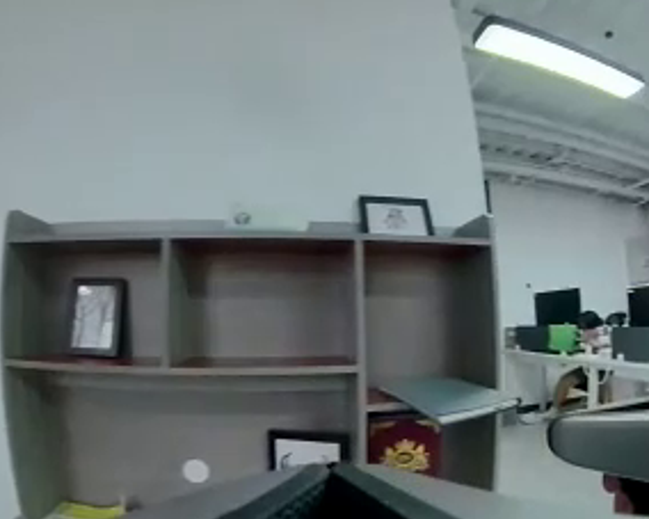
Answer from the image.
Please tell me the depth of the point at (350,209) as seen from the camera. Measure in millimetres. Roughly is fine. about 701 mm
What's the camera's distance to the point at (631,234) in millimetres? Roughly is fine. about 3848 mm
camera to the point at (449,465) distance pls
Measure in millimetres. Roughly is fine. about 633 mm
In this picture, how far from the camera is the point at (378,8) in millimetres? Roughly is fine. about 808 mm
